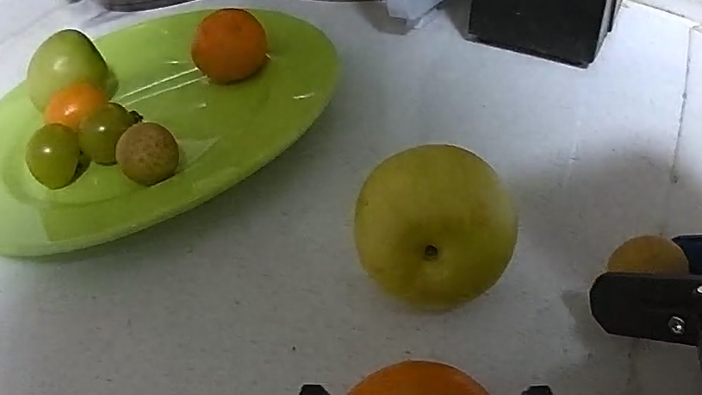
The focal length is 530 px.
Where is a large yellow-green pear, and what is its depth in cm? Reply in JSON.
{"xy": [436, 227], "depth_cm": 14.3}
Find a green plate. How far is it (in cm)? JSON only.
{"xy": [259, 110], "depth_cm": 23.4}
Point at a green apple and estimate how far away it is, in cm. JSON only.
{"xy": [65, 67], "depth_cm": 21.9}
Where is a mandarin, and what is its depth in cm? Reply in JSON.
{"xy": [231, 46], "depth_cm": 24.0}
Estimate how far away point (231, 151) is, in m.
0.21
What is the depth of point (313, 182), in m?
0.21
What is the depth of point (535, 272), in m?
0.18
